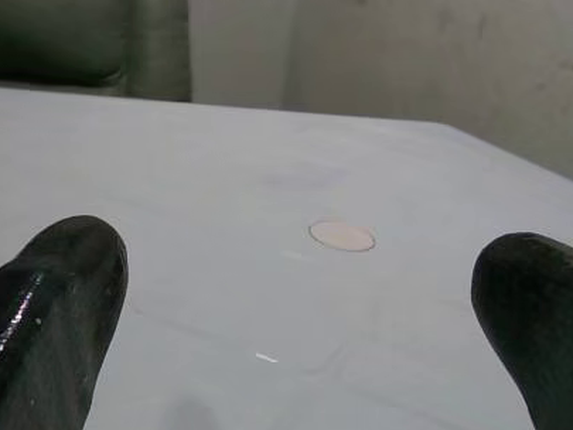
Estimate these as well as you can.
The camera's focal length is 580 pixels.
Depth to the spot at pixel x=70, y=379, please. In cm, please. 7.6 centimetres.
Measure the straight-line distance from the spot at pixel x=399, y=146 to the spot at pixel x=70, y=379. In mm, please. It's about 732 millimetres.
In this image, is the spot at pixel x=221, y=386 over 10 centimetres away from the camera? Yes
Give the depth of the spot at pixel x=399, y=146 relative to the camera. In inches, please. It's about 30.5 inches away.
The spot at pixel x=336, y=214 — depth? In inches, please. I'd say 19.1 inches.
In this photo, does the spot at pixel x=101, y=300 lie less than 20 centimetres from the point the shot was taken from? Yes
